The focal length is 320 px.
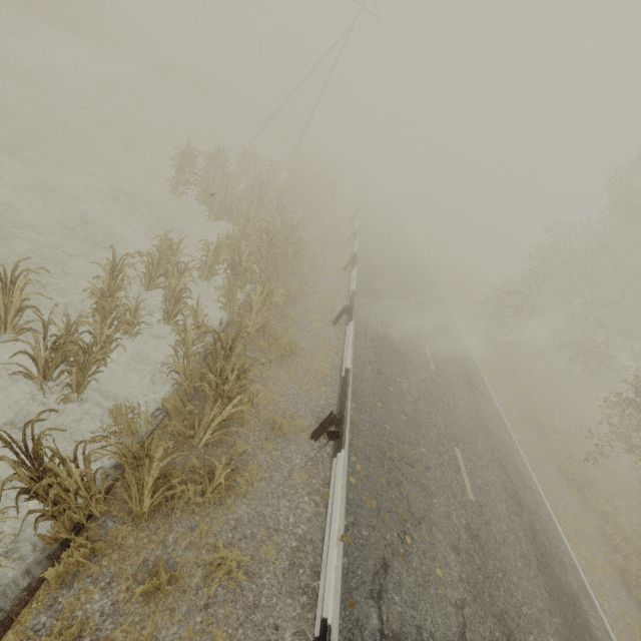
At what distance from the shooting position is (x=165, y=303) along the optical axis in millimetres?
8219

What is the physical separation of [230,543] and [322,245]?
1446cm

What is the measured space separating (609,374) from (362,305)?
63.5 feet

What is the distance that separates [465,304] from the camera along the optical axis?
2292 centimetres

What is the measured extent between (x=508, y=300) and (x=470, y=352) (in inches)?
212

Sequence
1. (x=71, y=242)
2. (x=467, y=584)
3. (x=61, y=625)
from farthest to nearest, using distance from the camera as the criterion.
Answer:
(x=71, y=242) > (x=467, y=584) > (x=61, y=625)

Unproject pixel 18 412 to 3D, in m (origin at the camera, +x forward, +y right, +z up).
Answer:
(5.14, -4.84, -1.47)

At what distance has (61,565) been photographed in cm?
371

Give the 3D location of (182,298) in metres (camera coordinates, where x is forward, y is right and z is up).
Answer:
(7.61, -3.27, 0.51)

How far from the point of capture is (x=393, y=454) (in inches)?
305

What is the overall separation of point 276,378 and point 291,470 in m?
2.29

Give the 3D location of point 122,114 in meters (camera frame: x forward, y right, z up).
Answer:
(17.48, -10.79, 11.23)

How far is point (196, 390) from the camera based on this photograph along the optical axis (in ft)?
21.6

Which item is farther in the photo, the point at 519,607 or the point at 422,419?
the point at 422,419

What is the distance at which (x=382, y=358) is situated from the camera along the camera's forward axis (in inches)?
433

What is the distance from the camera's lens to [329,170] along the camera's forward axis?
107 feet

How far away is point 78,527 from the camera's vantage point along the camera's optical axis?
4.25m

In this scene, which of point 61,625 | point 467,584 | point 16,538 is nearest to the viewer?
point 61,625

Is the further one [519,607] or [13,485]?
[519,607]

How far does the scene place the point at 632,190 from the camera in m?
17.8
